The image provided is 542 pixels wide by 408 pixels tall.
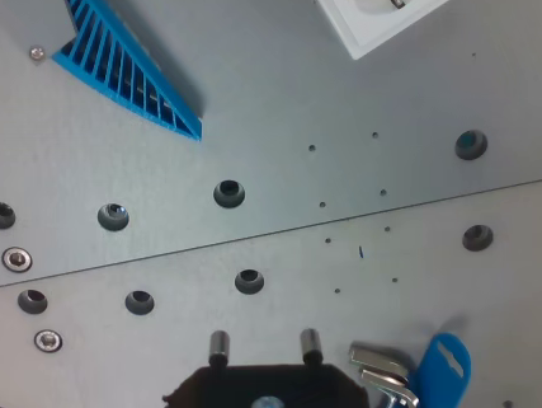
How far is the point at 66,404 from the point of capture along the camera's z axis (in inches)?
20.08

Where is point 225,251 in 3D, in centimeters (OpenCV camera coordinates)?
(-2.8, 2.9, 46.5)

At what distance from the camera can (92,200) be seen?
1.469ft

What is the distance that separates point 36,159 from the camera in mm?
436

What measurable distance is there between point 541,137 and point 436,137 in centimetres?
6.0

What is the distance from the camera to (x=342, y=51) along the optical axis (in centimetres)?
41.7

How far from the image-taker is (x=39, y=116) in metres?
0.426

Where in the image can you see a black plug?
(267, 399)

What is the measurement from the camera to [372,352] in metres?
0.498

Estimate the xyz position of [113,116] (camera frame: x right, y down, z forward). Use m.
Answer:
(-0.087, -0.049, 0.427)

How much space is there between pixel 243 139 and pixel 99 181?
8.7 cm

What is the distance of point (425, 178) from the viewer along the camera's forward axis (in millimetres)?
450

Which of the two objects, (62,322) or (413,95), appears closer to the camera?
(413,95)

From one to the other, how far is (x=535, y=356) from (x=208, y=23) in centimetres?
29.9

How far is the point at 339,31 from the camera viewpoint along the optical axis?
0.366 metres

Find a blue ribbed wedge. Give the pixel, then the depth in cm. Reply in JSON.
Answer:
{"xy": [123, 43], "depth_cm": 37.9}

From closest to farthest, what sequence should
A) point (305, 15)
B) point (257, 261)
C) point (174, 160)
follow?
point (305, 15)
point (174, 160)
point (257, 261)

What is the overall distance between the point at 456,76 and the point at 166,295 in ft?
0.705

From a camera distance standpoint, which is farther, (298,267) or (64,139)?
(298,267)
